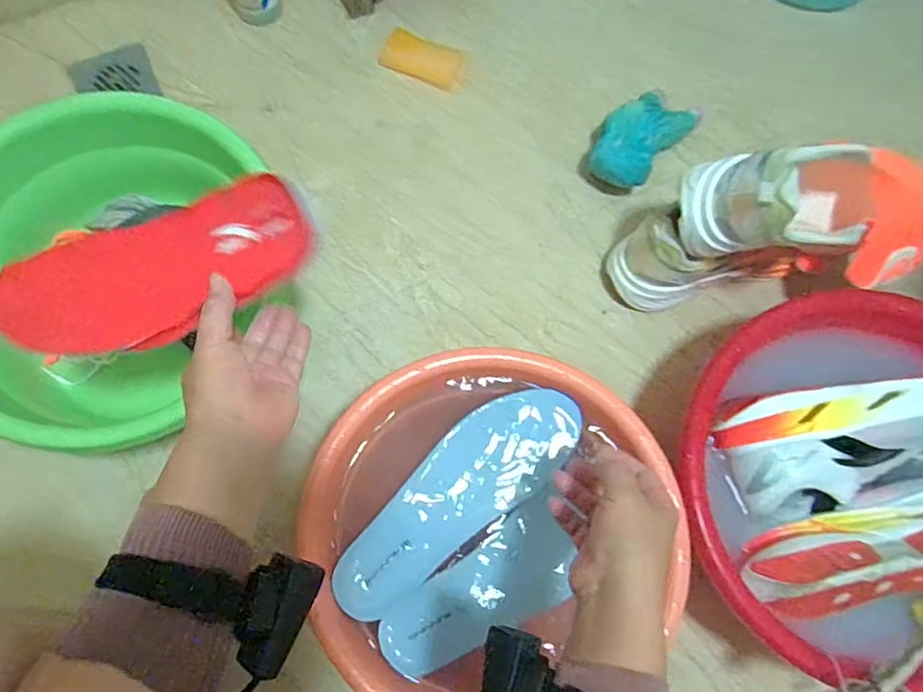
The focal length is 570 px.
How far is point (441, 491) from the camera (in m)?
0.536
